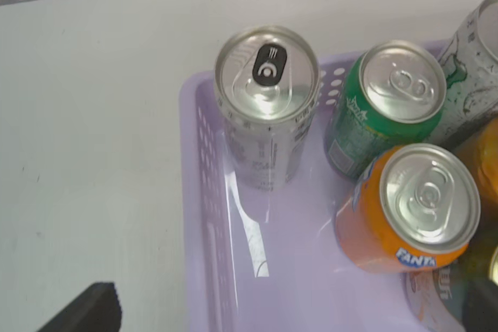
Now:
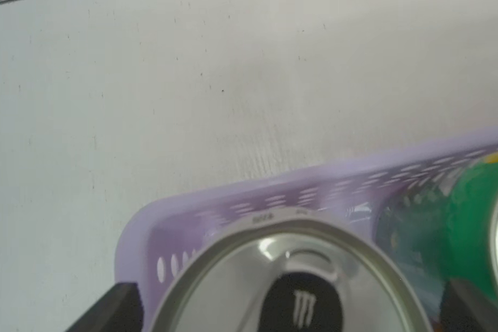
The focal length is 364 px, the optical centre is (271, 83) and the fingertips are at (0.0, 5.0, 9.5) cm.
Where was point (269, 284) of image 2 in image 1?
[260, 47]
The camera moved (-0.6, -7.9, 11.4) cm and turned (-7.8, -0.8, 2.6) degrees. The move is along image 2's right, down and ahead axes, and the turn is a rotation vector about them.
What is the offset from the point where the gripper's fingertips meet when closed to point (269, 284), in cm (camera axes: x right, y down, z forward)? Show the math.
In image 1: (260, 47)
Lens distortion: small
Without the rotation = (260, 47) rotated by (7.8, 0.8, -2.6) degrees = (262, -4)
Disparity in y = -4 - 284 = -288 px
Pixels from centre = -4 - 83 = -87 px
Depth = (focal length * move down - pixels from centre * move ahead) / disparity = (364 * (-7.9) - (-87) * 11.4) / (-288) = (-2875.6 - (-991.8)) / (-288) = -1883.8 / (-288) = 6.5 cm
Right of the camera: about -0.1 cm
Down from the camera: about 3.4 cm
From the fingertips = (right, down, depth) - fingertips = (-0.1, 3.4, 6.5) - (0.0, 5.0, 9.5) = (-0.1, -1.6, -3.0) cm
Between the fingers? no
